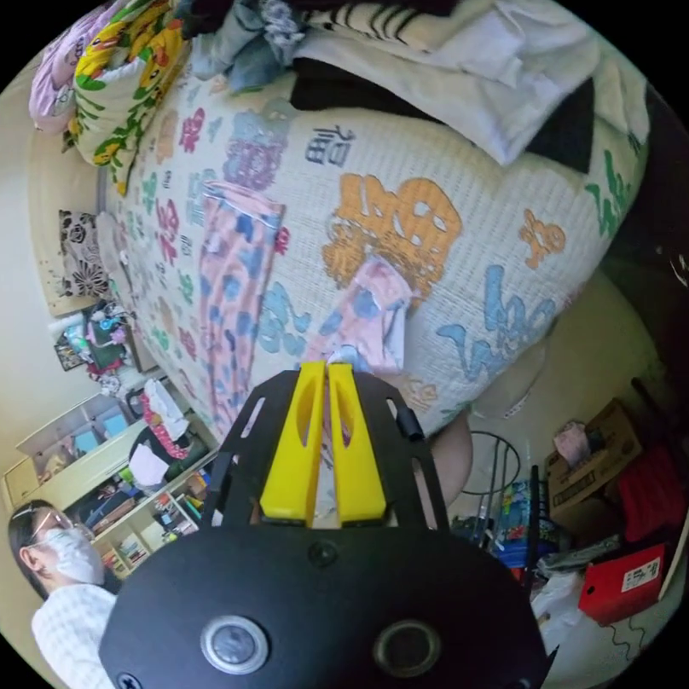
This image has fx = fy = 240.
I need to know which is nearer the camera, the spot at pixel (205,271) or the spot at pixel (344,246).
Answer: The spot at pixel (344,246).
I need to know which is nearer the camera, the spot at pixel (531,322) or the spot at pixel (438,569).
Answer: The spot at pixel (438,569).
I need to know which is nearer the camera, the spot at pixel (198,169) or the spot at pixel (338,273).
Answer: The spot at pixel (338,273).
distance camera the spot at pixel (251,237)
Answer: 0.359 metres.
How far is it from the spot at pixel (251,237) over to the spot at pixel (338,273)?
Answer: 0.171 metres.
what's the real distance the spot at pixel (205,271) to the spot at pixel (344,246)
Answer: 0.355 metres.
